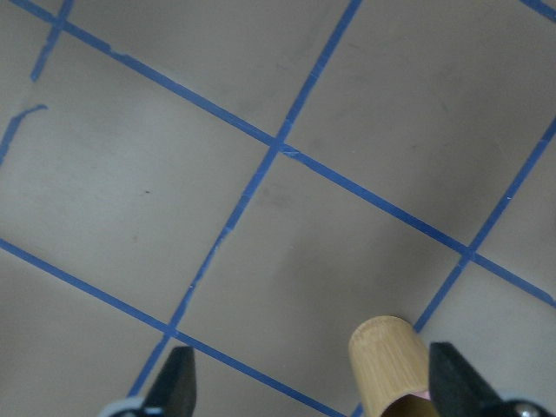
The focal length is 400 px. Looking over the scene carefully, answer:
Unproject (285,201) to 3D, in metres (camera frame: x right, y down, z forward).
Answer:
(0.002, -0.004, 0.422)

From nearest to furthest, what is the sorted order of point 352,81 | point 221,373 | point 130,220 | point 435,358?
point 435,358 → point 352,81 → point 130,220 → point 221,373

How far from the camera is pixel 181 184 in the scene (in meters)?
0.42

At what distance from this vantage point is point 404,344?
387mm

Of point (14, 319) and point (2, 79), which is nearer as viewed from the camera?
point (2, 79)

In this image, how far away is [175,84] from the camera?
0.40 m

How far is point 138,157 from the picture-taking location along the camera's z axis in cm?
41.5

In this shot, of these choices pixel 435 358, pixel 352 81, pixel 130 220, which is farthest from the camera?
pixel 130 220

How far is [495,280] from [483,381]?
36.4cm

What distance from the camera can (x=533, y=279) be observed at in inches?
17.14

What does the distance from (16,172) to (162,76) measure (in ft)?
0.61

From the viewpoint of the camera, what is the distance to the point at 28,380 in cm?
46.6

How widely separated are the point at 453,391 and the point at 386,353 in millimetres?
268

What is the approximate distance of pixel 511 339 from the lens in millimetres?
449

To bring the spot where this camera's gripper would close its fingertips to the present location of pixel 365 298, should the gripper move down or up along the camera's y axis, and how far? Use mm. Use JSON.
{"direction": "down", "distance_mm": 42}

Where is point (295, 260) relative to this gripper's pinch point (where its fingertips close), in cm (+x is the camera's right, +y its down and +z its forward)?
(0.3, -0.1, 27.5)

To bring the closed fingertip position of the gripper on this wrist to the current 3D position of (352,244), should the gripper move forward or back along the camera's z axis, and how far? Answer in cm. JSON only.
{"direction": "forward", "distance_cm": 27.1}

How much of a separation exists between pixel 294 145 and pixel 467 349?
0.30 meters

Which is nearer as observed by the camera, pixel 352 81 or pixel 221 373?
pixel 352 81

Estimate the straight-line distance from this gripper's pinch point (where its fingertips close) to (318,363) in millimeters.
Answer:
323

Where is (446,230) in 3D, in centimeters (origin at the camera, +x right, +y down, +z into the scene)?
(17.3, 2.6, 42.6)

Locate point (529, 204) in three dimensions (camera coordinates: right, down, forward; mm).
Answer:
(258, -1, 420)

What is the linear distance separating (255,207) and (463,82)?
0.797ft

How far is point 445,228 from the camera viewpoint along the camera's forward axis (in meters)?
0.43

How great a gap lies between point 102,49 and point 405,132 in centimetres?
31.3

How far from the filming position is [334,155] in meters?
0.41

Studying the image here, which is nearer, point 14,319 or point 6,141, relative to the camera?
point 6,141
